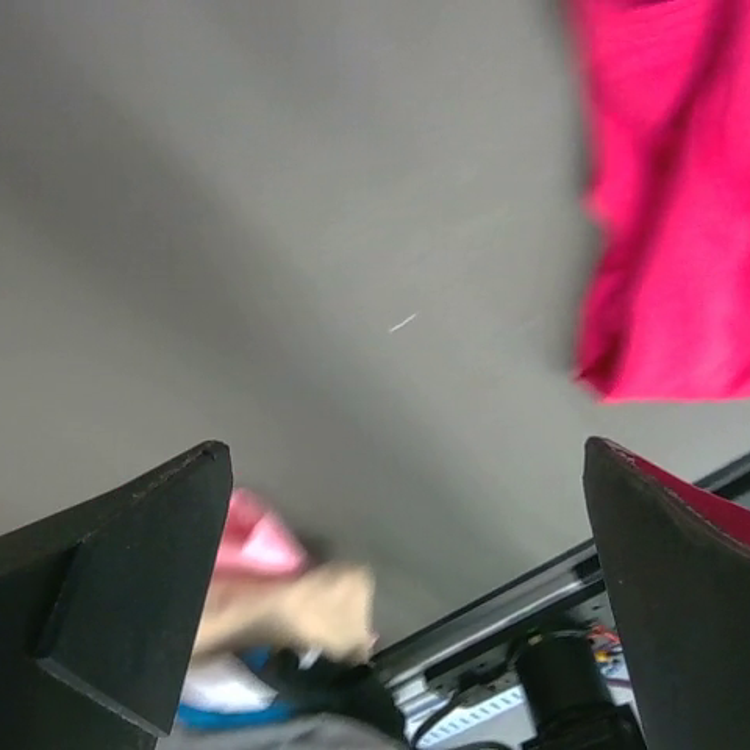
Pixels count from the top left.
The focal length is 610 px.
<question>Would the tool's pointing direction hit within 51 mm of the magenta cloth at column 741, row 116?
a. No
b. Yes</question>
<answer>a</answer>
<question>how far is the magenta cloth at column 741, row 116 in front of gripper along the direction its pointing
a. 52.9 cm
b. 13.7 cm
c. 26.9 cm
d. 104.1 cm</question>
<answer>b</answer>
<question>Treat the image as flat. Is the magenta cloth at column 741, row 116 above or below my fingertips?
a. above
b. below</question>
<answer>a</answer>
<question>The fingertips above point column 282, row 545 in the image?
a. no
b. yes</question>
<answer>b</answer>
